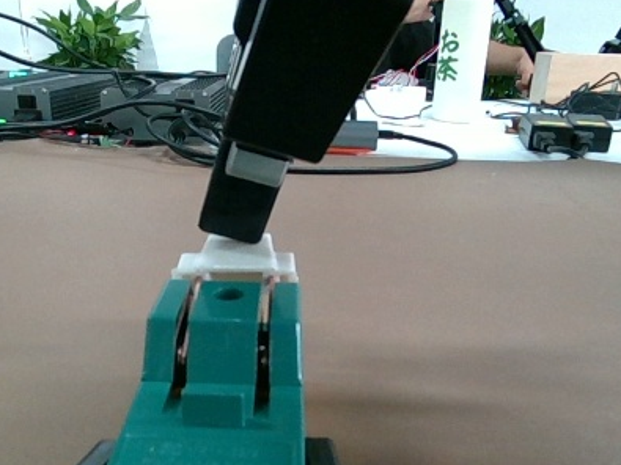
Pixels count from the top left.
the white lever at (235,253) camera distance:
20.4 cm
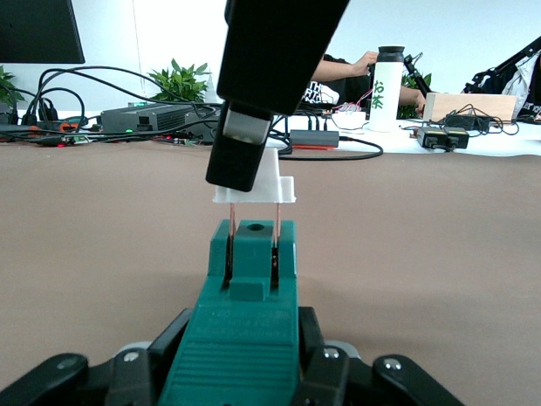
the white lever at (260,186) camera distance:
15.8 cm
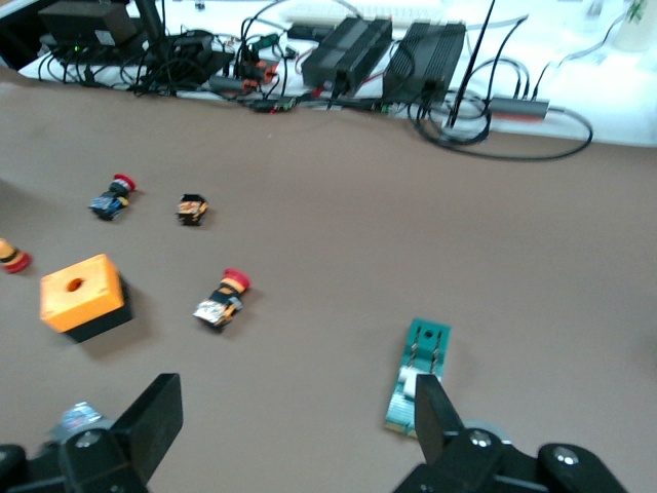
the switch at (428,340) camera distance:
41.0 cm
